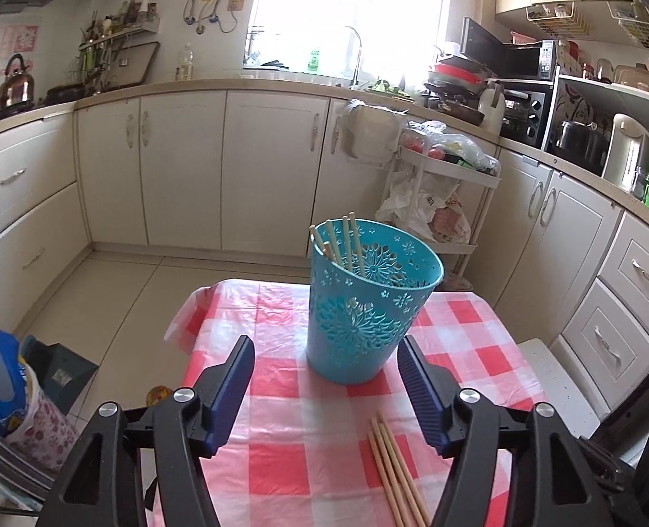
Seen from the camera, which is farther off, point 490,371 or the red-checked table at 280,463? Point 490,371.
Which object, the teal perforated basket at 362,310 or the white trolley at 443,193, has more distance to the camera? The white trolley.
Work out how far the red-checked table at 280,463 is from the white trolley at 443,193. 84.3 centimeters.
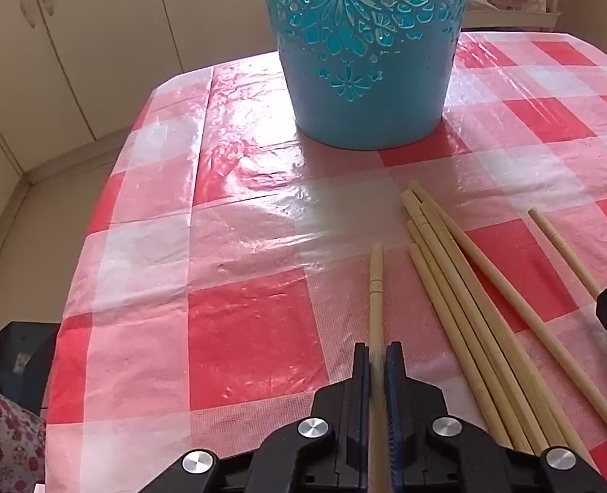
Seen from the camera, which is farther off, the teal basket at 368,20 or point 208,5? Point 208,5.
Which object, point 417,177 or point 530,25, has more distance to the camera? Point 530,25.
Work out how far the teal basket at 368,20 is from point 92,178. 115.7 centimeters.
